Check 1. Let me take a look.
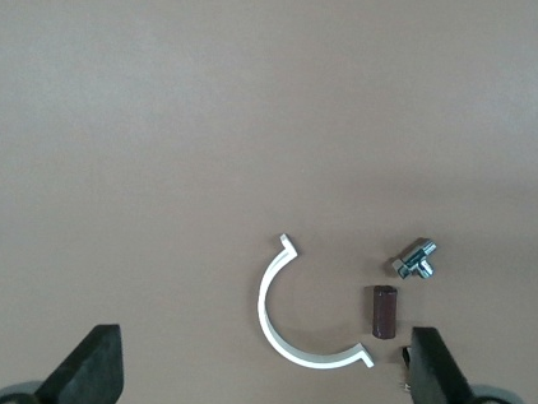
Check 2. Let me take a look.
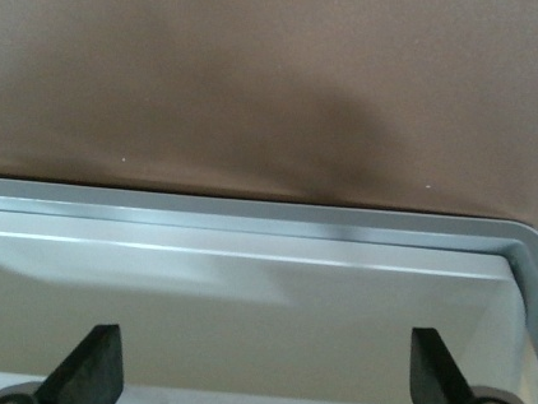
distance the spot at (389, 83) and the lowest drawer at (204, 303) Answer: 0.122 metres
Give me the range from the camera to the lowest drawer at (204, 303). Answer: 0.221 metres
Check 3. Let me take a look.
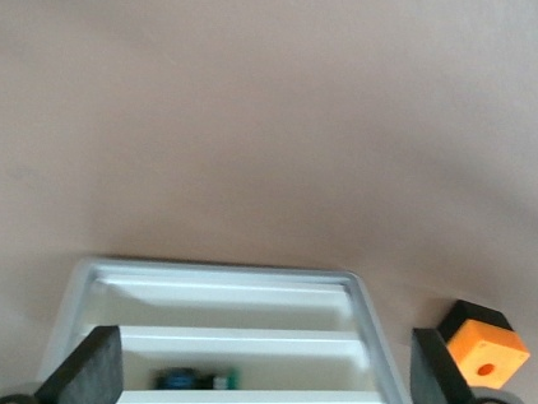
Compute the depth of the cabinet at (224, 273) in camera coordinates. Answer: 0.521 metres
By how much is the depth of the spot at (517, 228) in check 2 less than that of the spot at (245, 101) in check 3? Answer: 0.240 metres
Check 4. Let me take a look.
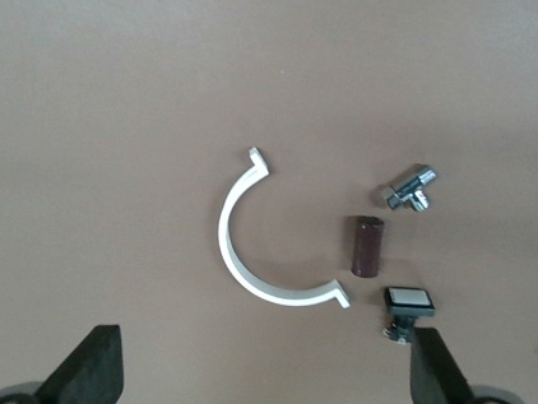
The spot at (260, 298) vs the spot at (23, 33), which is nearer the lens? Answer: the spot at (23, 33)
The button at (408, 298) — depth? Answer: 0.540 metres
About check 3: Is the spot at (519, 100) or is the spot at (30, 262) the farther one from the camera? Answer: the spot at (30, 262)
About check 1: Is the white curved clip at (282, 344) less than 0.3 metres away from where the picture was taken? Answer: nope
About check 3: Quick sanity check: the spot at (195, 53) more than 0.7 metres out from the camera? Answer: nope
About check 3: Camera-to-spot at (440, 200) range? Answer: 0.506 metres
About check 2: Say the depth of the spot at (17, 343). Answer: 0.260 metres
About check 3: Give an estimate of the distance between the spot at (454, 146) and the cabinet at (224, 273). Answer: 0.265 metres
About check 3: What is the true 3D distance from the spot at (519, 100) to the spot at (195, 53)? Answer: 0.302 metres
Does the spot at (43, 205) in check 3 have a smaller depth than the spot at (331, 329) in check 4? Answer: yep
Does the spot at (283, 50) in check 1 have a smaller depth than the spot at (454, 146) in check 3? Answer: nope
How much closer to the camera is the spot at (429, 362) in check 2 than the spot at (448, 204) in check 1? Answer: 0.487 metres
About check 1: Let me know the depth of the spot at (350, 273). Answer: 0.631 metres
